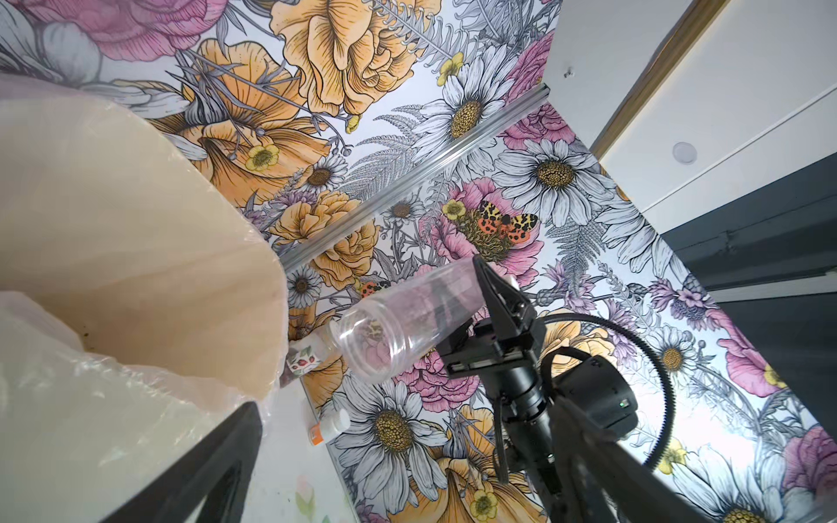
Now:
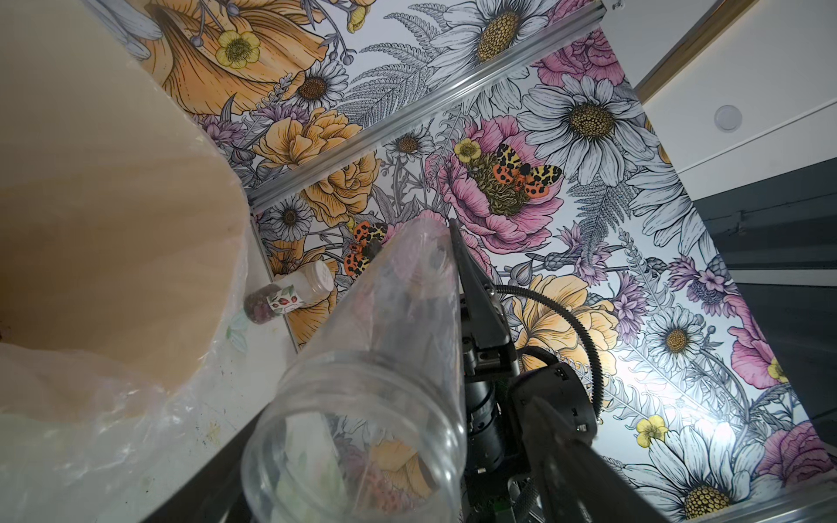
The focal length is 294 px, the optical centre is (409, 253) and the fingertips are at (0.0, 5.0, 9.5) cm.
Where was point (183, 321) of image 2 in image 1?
[255, 362]
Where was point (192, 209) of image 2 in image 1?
[244, 283]
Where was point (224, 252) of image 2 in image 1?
[274, 311]
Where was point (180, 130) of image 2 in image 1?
[238, 228]
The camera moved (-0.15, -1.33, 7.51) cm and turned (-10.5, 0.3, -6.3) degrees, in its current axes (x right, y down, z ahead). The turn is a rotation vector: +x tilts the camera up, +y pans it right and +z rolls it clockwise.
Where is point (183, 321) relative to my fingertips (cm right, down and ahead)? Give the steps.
In image 1: (255, 362)
Lens distortion: small
Without the rotation = (255, 362) rotated by (10.5, -0.3, 6.3) degrees = (252, 288)
Parallax in x = 252 - 183 = 69 px
Pixels from centre = 252 - 409 = -157 px
Depth = (focal length · move right - pixels from centre · move ahead) / parallax = (294 · (-0.15) - (-157) · 7.51) / 69 = (-44.1 - (-1179.07)) / 69 = 1134.97 / 69 = 16.4 cm
Right of the camera ≈ -12.6 cm
Down from the camera ≈ 3.6 cm
Offset = (right, down, depth) - fingertips = (-12.6, 3.6, 16.4) - (0.0, 5.0, 9.5) = (-12.6, -1.4, 6.9) cm
Between the fingers? no
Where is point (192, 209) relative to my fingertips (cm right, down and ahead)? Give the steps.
In image 1: (244, 283)
Lens distortion: small
Without the rotation = (244, 283) rotated by (10.5, -0.3, 6.3) degrees = (242, 211)
Parallax in x = 242 - 192 = 50 px
Pixels from centre = 242 - 409 = -167 px
Depth = (focal length · move right - pixels from centre · move ahead) / parallax = (294 · (-0.15) - (-167) · 7.51) / 50 = (-44.1 - (-1254.17)) / 50 = 1210.07 / 50 = 24.2 cm
Right of the camera ≈ -17.9 cm
Down from the camera ≈ -3.3 cm
Offset = (right, down, depth) - fingertips = (-17.9, -3.3, 24.2) - (0.0, 5.0, 9.5) = (-17.9, -8.3, 14.7) cm
Between the fingers? no
